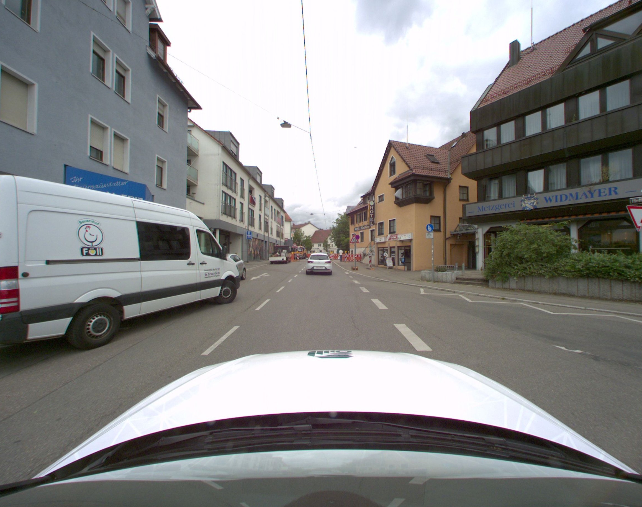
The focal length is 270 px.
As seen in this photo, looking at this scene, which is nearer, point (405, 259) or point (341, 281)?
point (341, 281)

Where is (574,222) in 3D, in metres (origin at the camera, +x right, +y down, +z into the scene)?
(11.45, -1.37, 11.87)

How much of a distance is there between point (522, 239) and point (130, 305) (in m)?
12.6

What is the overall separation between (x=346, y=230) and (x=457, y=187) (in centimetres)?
3093

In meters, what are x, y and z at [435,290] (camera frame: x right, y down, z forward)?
(4.87, 1.53, 11.33)

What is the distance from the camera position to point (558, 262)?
9378 mm

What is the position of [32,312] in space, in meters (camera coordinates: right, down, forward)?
(-3.87, 0.78, 3.70)

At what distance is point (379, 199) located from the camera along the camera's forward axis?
27.1 meters

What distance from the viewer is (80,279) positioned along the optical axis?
13.8 feet

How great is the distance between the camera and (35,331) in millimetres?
3724

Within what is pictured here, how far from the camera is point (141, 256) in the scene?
5.23 m

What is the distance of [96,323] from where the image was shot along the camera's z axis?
4461 millimetres

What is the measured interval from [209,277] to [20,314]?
12.2ft

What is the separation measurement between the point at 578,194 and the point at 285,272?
16898 mm

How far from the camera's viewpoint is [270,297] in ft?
29.3

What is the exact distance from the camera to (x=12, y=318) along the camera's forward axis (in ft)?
11.6

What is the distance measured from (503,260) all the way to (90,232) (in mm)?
13135

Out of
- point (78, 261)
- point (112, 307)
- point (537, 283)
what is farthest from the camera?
point (537, 283)

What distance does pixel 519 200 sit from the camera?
13.2 m

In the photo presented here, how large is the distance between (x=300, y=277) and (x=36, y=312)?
1248cm

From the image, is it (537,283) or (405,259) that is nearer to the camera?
(537,283)

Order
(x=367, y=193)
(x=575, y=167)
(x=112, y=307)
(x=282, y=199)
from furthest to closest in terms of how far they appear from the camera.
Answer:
1. (x=282, y=199)
2. (x=367, y=193)
3. (x=575, y=167)
4. (x=112, y=307)

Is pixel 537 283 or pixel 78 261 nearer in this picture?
pixel 78 261
